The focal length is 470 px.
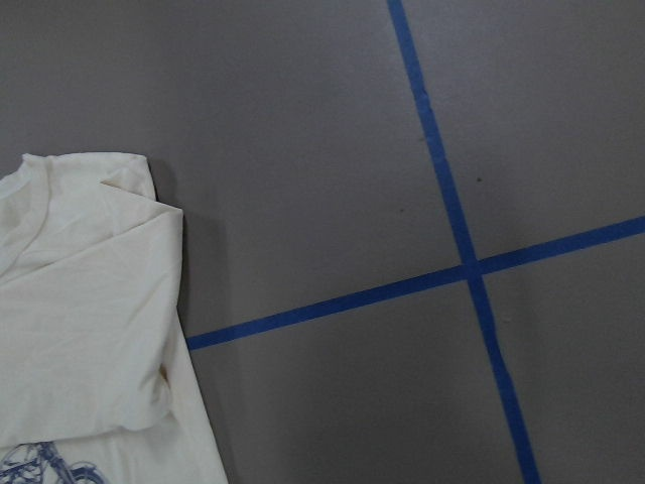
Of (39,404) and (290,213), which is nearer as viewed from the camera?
(290,213)

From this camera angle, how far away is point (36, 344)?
1.230 ft

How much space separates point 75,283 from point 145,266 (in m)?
0.07

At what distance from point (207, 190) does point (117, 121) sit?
0.10m

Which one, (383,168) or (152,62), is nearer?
(383,168)

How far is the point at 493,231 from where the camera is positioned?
309 millimetres

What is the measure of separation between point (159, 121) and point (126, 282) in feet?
0.43

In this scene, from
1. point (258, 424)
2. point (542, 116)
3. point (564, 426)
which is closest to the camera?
point (564, 426)

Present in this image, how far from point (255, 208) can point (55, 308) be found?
7.21 inches

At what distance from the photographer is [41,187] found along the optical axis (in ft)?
1.27

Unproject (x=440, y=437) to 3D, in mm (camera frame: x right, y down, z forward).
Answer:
(76, 128, 304)

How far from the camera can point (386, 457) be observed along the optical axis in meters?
0.31

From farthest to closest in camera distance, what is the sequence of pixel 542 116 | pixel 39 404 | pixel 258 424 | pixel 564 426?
pixel 39 404
pixel 258 424
pixel 542 116
pixel 564 426

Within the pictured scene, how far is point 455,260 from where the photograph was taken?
0.31 metres

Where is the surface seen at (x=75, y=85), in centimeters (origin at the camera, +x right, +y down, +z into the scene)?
(-21.1, -13.2, 39.4)

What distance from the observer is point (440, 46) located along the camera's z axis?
1.078ft

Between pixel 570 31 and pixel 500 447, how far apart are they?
27.7 cm

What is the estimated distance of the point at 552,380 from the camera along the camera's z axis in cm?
29.3

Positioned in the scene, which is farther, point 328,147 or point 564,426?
point 328,147

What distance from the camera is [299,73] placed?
350mm

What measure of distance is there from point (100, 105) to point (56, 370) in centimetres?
21.7

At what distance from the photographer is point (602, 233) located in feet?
0.97

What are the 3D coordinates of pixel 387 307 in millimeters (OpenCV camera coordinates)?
(44, 46, 319)
